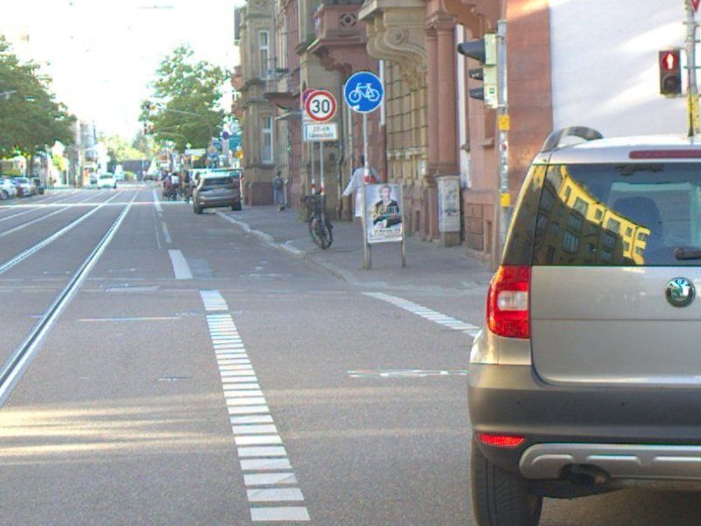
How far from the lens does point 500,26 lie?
4608cm

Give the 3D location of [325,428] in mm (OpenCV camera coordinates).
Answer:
(-140, 948, 17329)

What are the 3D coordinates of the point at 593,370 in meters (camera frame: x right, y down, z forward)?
(0.93, 0.41, 11.54)

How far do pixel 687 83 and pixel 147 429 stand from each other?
25538 mm

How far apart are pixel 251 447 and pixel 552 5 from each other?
26.4 m

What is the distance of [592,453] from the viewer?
454 inches

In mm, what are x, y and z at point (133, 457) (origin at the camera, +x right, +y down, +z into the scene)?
(-1153, 1027, 15967)

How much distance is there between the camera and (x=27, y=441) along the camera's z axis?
56.4 ft

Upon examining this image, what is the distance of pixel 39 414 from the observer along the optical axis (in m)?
19.1

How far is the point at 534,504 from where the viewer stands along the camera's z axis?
1196cm

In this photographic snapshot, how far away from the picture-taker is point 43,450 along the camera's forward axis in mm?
16440

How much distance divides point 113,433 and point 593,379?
21.5 feet

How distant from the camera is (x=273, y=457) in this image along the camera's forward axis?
15.7m

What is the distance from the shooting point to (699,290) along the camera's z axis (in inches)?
451

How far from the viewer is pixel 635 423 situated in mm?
11434
